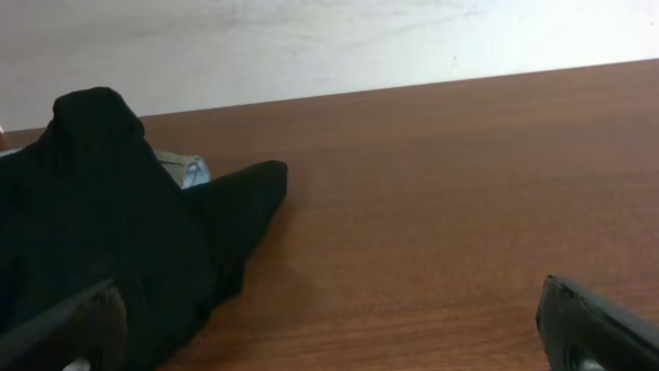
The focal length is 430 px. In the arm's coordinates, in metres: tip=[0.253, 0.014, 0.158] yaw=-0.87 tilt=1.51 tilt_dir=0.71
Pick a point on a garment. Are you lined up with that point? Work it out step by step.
Garment: at (40, 221)
Going straight down, the gripper lands: below the picture
Error right in the picture ≈ -0.208 m
Error up in the picture ≈ 0.156 m
Picture right, in the arm's axes = (cos(yaw), sin(yaw)) = (cos(-0.87), sin(-0.87)) = (0.645, -0.764)
Picture up, in the arm's axes = (-sin(yaw), cos(yaw)) = (0.764, 0.645)
Move = error right * picture right + error up * picture up = -0.208 * (0.645, -0.764) + 0.156 * (0.764, 0.645) = (-0.015, 0.260) m
Goal = tip + move = (0.253, 0.014) + (-0.015, 0.260) = (0.238, 0.274) m
Length of the move = sqrt((-0.015)^2 + 0.260^2) = 0.260 m
Lined up (within 0.02 m)? 0.260 >= 0.02, so no
